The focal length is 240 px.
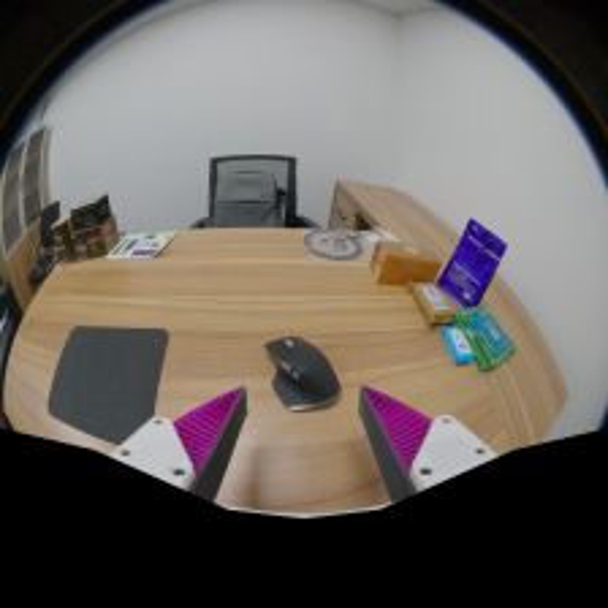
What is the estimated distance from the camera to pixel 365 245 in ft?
2.099

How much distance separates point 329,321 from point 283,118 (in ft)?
5.028

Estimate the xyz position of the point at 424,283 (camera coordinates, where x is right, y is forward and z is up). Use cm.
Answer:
(26.8, 48.1, 4.3)

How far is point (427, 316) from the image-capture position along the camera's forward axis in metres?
0.423

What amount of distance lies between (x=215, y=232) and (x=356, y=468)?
64.2cm

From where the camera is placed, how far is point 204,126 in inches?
46.13

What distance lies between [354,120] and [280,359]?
171.8 centimetres

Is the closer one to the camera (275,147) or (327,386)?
(327,386)

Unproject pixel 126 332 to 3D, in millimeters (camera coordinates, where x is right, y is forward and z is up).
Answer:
(-309, 323, -51)

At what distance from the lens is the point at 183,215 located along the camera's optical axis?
1.592 metres

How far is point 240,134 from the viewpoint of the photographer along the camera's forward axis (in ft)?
4.169

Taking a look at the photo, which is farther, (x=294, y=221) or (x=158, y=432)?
(x=294, y=221)

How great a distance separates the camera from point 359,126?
51.43 inches

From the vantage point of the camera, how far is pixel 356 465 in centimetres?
23.0

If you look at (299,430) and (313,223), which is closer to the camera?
(299,430)

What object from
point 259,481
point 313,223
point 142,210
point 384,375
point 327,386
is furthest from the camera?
point 142,210

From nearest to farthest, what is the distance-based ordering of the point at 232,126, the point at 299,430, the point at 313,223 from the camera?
the point at 299,430
the point at 313,223
the point at 232,126

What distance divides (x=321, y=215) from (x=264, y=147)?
27.13 inches

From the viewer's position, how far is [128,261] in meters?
0.477

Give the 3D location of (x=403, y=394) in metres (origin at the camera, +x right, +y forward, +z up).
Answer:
(0.145, 0.310, -0.135)

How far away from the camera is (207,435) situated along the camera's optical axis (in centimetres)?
9.6

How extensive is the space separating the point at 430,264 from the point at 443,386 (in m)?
0.281

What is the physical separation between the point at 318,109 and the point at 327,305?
5.017 ft
